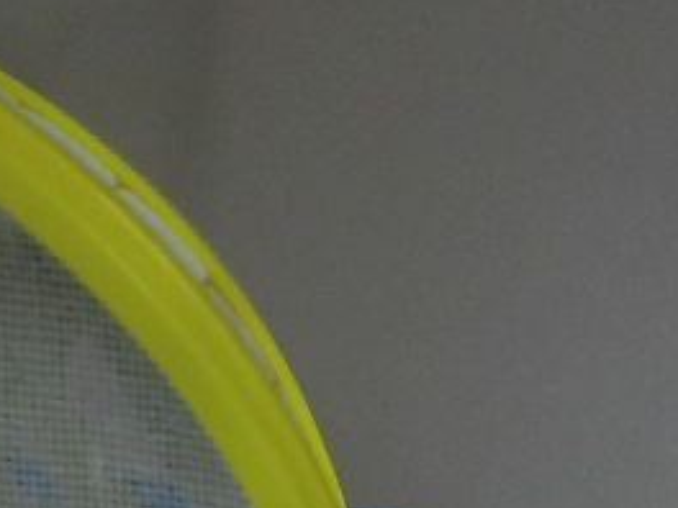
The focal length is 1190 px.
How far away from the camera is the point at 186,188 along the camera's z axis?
28.0 centimetres

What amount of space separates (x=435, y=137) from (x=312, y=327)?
0.174 ft

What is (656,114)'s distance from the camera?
282mm

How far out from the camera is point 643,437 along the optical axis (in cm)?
29.0

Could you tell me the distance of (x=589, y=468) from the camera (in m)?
0.291

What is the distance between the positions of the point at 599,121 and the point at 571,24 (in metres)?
0.023

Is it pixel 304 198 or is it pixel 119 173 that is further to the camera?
pixel 304 198

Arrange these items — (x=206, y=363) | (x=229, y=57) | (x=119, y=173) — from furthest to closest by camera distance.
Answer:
1. (x=229, y=57)
2. (x=119, y=173)
3. (x=206, y=363)

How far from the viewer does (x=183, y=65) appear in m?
0.277

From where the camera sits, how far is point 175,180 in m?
0.280

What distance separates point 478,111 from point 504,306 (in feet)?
0.152

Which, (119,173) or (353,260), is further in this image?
(353,260)

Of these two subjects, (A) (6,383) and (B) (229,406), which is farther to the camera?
(A) (6,383)

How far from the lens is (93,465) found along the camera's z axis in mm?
161

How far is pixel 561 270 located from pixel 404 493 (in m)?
0.066

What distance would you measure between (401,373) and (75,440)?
13.6cm

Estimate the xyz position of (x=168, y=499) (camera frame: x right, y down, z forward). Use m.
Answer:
(-0.023, 0.033, 0.159)

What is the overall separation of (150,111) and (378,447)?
9.7cm

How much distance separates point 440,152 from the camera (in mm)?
281

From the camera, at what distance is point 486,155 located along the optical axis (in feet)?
0.922

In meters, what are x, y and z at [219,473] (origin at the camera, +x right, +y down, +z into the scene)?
(-0.016, 0.029, 0.155)

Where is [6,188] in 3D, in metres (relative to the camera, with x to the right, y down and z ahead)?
(-0.032, -0.006, 0.115)

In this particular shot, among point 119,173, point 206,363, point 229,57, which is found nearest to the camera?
point 206,363
